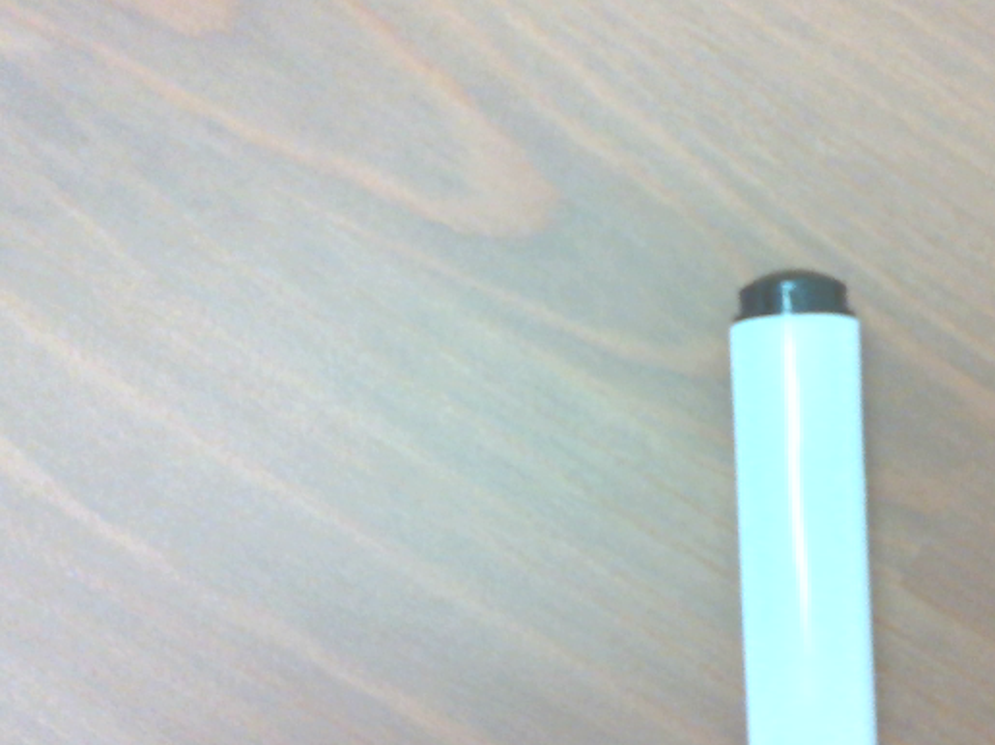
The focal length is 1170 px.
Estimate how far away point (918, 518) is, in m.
0.145
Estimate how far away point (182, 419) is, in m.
0.140
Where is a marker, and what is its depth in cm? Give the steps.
Pixel: (796, 369)
Edges: (743, 591), (868, 586)
Size in the image = sqrt((868 - 743)^2 + (591 - 586)^2) = 125 px
Physical size: about 1.4 cm
Depth = focal length * physical size / size in the image = 1170 * 1.4 / 125 = 13.1 cm
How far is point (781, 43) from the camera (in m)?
0.145
